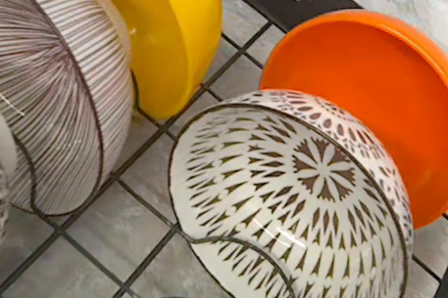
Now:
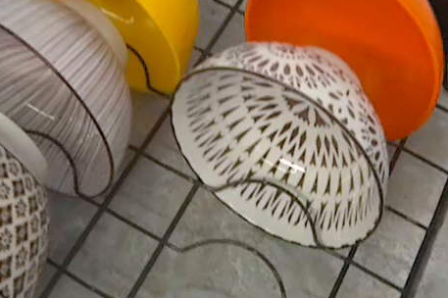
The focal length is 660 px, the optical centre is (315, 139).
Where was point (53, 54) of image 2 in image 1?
[75, 39]
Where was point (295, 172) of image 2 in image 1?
[283, 241]
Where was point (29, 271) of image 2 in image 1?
out of view
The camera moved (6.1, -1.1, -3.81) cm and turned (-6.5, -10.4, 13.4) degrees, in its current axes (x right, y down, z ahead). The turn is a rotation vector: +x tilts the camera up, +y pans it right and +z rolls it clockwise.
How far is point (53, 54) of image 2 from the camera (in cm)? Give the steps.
Match in image 1: (75, 39)
Lens distortion: small, but non-square pixels can throw off triangulation
Depth by eye ≈ 28.4 cm
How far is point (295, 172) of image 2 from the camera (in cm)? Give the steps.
Match in image 1: (283, 241)
Lens distortion: small, but non-square pixels can throw off triangulation
Depth by eye ≈ 36.6 cm
